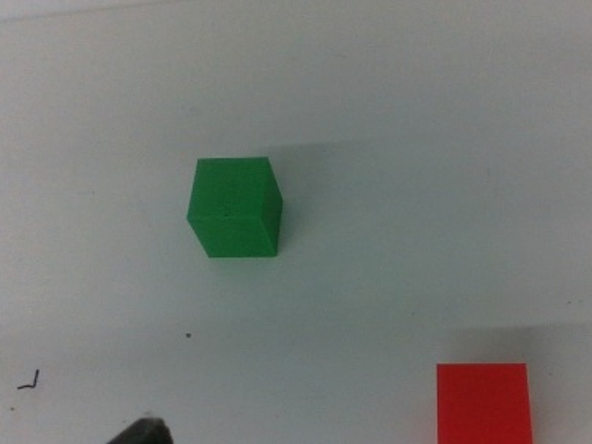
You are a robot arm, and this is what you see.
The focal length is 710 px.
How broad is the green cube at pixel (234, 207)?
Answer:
6.4 cm
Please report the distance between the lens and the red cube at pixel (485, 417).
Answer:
37.3 cm
